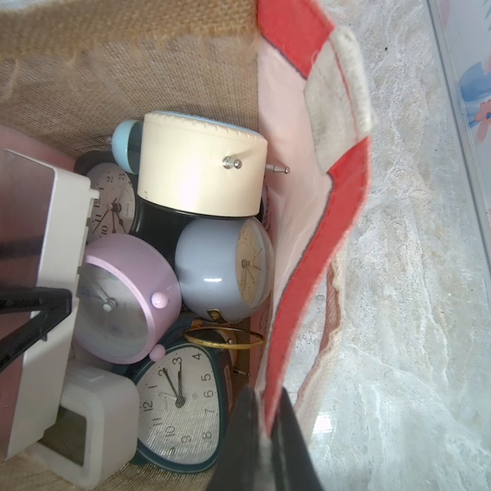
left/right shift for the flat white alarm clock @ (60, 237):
Left 11.8 centimetres
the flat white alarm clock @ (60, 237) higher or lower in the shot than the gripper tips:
Higher
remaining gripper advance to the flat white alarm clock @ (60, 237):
7.3 centimetres
